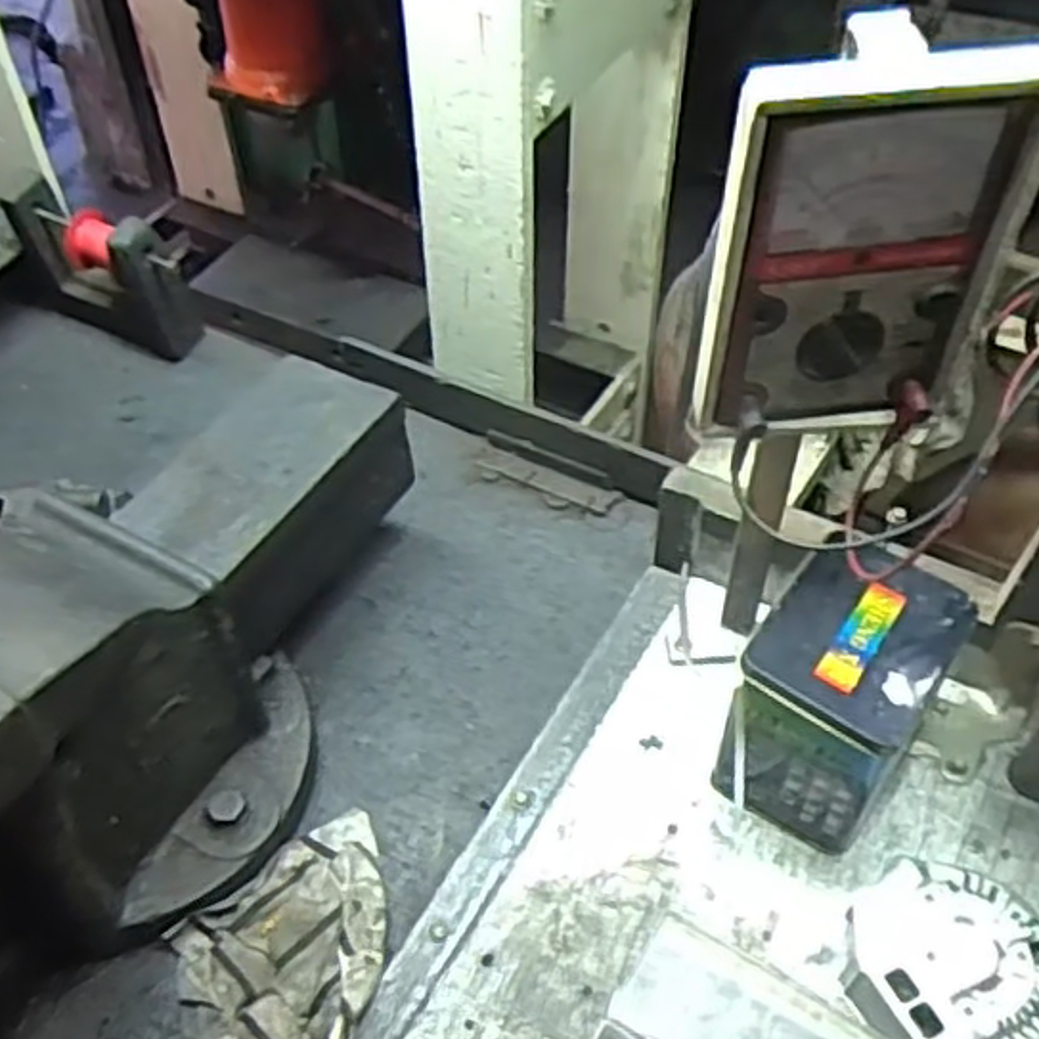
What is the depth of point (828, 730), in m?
0.597
